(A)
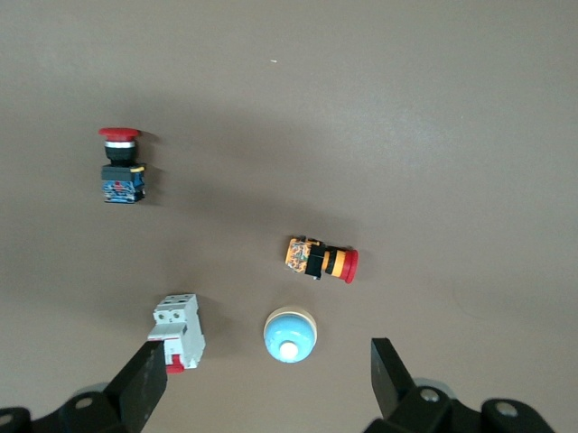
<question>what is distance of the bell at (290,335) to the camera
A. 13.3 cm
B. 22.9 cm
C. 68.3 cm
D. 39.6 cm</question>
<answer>D</answer>
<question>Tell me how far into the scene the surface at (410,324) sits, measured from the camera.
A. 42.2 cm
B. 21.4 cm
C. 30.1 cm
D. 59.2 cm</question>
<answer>A</answer>
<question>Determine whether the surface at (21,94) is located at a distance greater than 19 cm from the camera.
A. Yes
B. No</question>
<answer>A</answer>
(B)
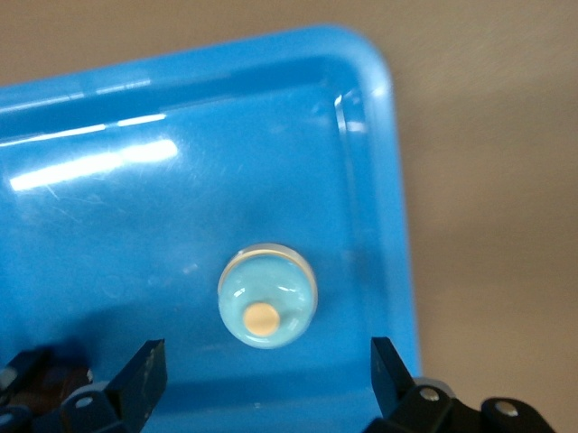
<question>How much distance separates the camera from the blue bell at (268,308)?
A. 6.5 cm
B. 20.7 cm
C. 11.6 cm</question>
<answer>B</answer>
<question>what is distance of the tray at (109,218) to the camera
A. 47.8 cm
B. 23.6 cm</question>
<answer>B</answer>
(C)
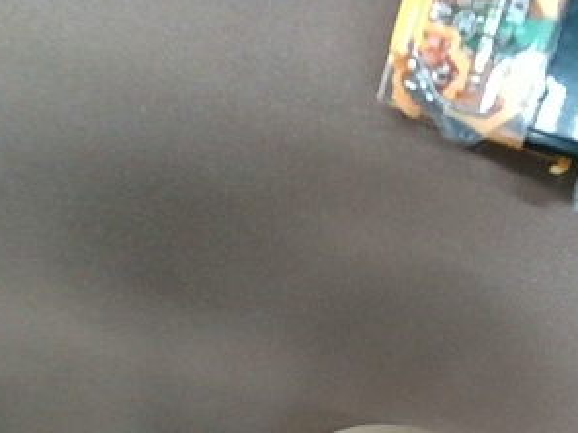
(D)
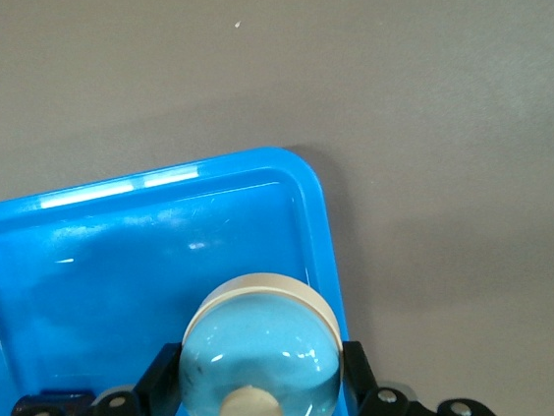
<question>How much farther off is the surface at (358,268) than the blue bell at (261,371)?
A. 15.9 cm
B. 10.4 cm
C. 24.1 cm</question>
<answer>A</answer>
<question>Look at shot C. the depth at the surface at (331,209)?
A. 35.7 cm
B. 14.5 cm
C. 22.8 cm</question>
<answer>B</answer>
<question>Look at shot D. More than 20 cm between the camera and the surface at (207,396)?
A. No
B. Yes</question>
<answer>A</answer>
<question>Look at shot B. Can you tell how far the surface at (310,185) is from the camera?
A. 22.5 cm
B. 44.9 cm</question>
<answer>A</answer>
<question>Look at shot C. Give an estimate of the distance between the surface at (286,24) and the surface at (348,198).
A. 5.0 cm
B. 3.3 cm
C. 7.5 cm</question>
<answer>B</answer>
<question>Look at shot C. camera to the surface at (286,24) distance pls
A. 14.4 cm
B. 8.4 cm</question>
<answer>A</answer>
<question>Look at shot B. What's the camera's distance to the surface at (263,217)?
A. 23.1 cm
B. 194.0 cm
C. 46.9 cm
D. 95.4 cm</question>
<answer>A</answer>
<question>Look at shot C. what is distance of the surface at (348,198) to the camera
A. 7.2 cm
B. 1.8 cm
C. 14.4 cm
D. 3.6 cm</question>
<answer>C</answer>
